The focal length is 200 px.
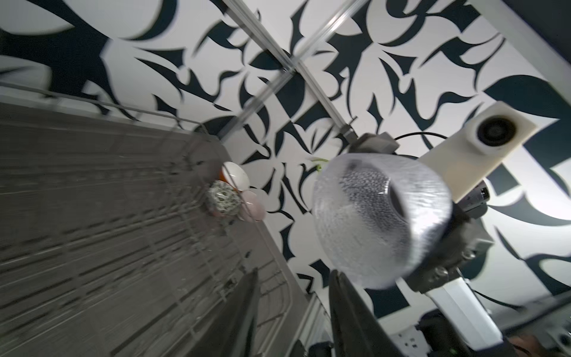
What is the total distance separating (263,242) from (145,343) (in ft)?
1.370

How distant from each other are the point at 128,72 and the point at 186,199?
0.326 metres

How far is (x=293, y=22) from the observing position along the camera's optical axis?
64.9cm

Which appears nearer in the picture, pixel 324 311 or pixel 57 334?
pixel 57 334

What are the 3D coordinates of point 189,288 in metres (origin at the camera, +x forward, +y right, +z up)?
(0.426, -0.216, -0.234)

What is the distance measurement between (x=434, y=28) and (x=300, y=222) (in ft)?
2.496

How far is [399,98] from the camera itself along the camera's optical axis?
2.186 ft

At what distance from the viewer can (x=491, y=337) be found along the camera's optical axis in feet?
0.846

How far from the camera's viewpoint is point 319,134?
766 mm

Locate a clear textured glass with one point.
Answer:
(379, 223)

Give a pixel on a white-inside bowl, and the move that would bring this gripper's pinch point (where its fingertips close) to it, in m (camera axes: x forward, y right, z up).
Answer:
(235,175), offset (0.637, -0.201, 0.039)

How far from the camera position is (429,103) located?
2.088ft

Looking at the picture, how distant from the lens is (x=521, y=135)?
14.5 cm

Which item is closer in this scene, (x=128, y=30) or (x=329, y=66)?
(x=128, y=30)

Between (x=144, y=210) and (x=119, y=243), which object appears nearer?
(x=119, y=243)

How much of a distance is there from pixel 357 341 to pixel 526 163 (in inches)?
31.83

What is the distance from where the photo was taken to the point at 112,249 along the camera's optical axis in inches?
14.10

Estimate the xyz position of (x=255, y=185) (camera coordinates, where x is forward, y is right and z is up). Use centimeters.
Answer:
(86.8, -15.4, -5.4)

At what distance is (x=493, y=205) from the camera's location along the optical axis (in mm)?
582
